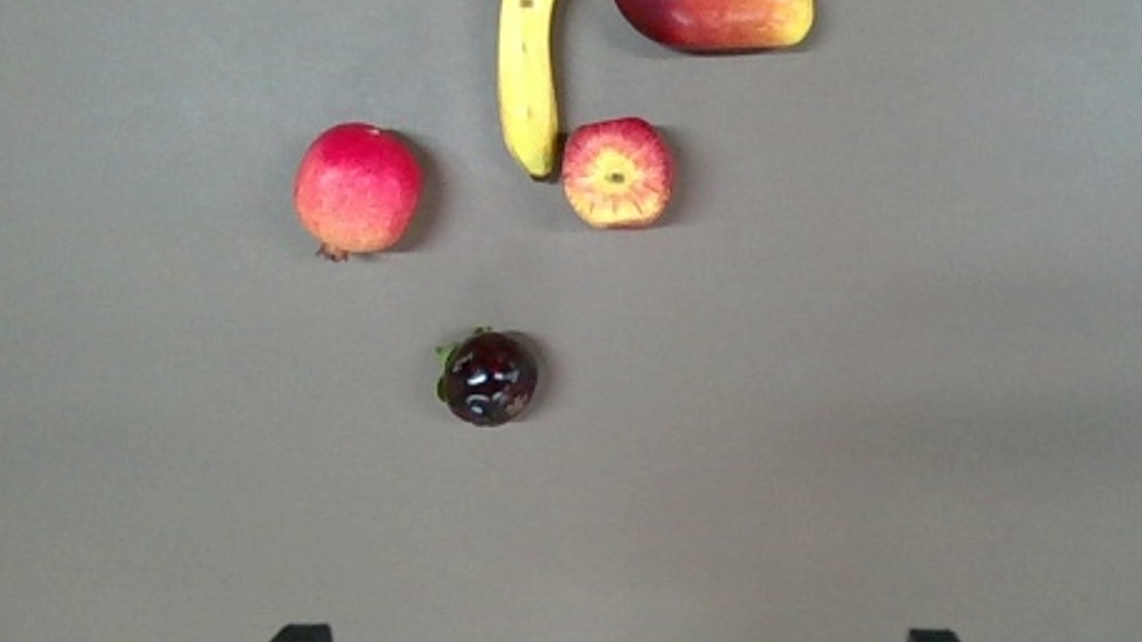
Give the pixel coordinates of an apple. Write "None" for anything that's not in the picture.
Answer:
<618, 171>
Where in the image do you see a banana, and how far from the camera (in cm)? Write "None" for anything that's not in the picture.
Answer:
<538, 16>, 58.5 cm
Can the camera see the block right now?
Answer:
no
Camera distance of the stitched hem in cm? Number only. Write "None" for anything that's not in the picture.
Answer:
None
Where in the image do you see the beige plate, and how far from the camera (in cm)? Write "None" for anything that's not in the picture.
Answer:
None
